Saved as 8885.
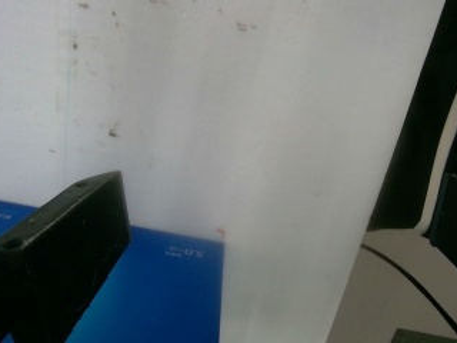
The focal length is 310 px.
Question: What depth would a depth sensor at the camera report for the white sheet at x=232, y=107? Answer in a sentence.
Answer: In camera coordinates, the white sheet at x=232, y=107 has a depth of 10.8 inches.

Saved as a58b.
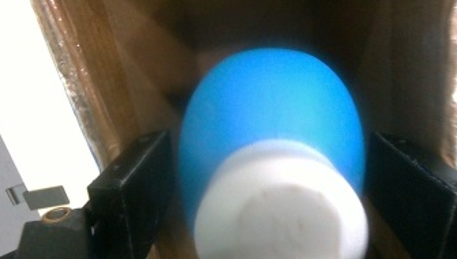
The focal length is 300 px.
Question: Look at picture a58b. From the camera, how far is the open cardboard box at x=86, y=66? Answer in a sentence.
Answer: The open cardboard box at x=86, y=66 has a depth from the camera of 3.3 inches.

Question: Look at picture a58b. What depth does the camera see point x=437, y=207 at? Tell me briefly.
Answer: Point x=437, y=207 sits 2.5 inches from the camera.

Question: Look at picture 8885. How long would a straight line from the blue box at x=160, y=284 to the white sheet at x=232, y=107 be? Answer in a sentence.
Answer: A straight line from the blue box at x=160, y=284 to the white sheet at x=232, y=107 would be 6.1 inches long.

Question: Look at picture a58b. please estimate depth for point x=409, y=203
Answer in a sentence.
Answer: Relative to the camera, point x=409, y=203 sits at a depth of 2.9 inches.

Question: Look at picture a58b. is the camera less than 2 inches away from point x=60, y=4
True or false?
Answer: False

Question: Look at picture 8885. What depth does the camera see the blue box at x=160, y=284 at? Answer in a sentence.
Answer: The camera is separated from the blue box at x=160, y=284 by 9.2 inches.

